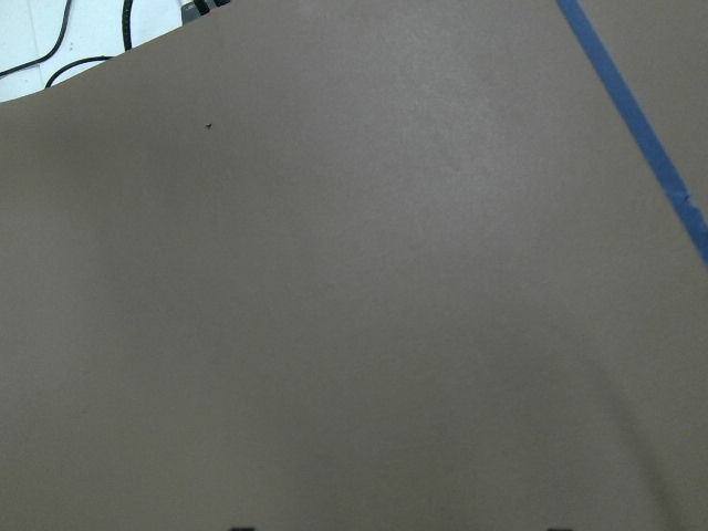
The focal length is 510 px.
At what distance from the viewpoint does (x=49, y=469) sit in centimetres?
27.5

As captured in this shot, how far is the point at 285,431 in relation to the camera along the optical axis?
0.835 ft

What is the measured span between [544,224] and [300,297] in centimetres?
13.1

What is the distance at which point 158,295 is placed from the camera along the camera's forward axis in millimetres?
288

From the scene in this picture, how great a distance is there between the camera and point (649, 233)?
9.70 inches

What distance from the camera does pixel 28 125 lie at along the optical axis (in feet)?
1.105

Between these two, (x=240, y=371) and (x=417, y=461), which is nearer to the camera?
(x=417, y=461)

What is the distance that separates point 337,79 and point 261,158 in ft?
0.214

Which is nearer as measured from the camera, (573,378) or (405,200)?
(573,378)

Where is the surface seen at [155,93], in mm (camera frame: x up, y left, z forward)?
(108, 127, 324)

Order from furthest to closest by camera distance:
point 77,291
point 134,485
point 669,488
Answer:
point 77,291 > point 134,485 > point 669,488

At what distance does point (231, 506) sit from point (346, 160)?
0.620 ft

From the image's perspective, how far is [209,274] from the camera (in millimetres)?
285

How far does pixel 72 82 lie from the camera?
1.113 feet

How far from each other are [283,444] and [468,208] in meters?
0.152

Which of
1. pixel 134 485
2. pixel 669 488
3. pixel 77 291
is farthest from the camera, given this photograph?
pixel 77 291

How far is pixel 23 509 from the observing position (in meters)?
0.272

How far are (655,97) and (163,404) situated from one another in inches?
11.89

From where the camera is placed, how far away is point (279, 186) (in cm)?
29.1

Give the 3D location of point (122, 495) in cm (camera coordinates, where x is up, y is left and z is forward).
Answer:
(-11.9, 12.0, 26.3)

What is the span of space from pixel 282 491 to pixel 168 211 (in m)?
0.168

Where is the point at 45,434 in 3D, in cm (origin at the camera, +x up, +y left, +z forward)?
(-9.4, 17.0, 28.0)

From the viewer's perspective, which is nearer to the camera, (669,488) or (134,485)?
(669,488)
